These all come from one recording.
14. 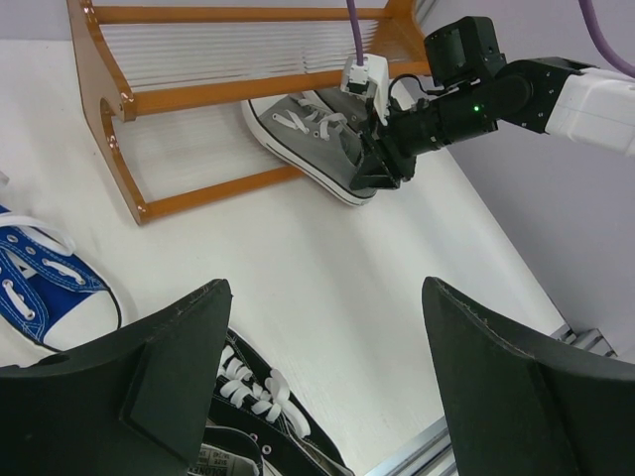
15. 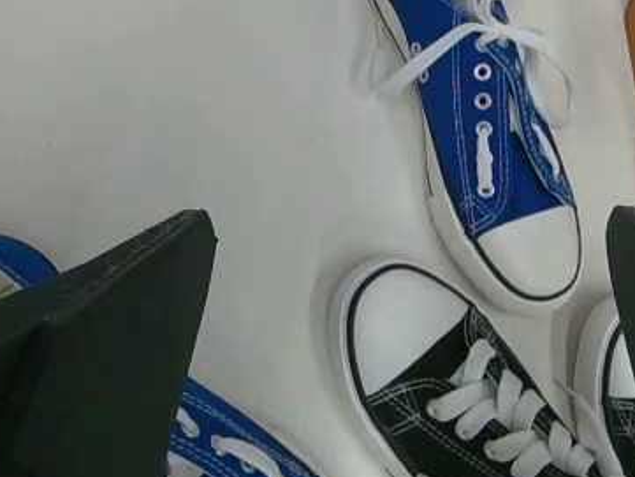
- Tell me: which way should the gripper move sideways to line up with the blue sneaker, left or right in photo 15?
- right
